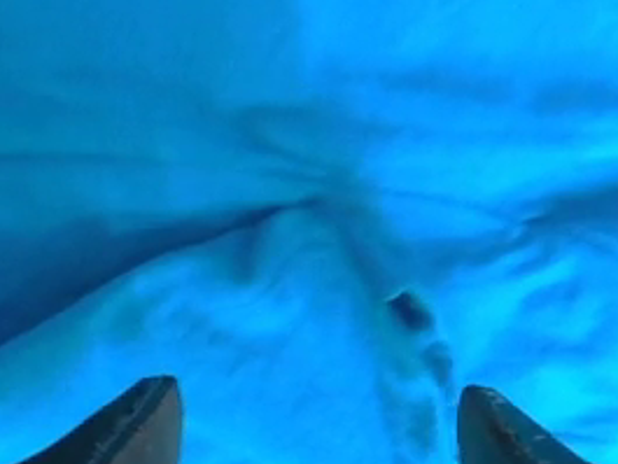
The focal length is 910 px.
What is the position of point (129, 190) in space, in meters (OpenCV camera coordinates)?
(-0.030, -0.007, 0.152)

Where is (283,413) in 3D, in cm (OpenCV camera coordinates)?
(-0.5, 3.9, 19.2)

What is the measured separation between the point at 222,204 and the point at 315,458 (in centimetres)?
7.1

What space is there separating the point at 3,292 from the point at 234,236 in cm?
4.1

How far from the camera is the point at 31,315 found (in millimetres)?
160

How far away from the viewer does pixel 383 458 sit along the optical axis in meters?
0.203

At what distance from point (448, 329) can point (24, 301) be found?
0.275ft

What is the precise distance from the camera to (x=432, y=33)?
151 mm

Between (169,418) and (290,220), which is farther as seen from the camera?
(290,220)

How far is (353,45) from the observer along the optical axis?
0.148 meters

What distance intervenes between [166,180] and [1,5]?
0.125 ft

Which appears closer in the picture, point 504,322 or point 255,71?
point 255,71

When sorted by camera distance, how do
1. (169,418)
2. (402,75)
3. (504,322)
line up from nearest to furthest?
(169,418)
(402,75)
(504,322)

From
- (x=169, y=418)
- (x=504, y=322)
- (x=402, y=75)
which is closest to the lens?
(x=169, y=418)

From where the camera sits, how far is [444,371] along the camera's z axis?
0.618 ft

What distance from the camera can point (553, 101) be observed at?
0.543 ft

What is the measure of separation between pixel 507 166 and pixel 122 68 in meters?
0.073

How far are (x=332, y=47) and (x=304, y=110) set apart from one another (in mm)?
12

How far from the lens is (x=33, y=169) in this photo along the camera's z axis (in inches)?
5.69

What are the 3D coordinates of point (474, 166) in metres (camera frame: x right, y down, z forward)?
(0.031, -0.012, 0.168)

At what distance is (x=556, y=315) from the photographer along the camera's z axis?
191 millimetres

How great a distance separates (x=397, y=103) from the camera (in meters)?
0.156
